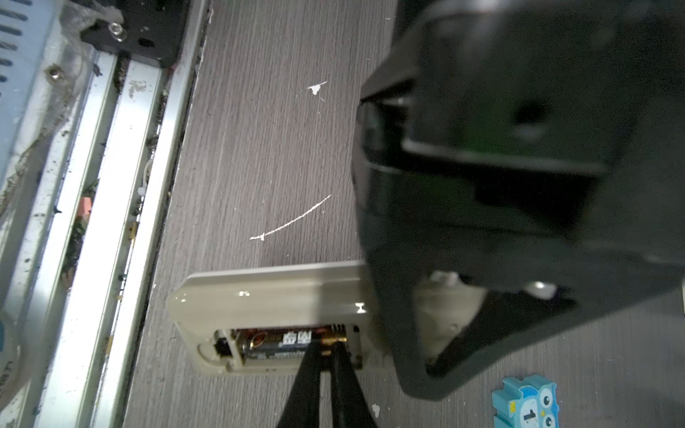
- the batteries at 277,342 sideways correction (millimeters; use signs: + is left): 19
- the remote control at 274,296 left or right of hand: left
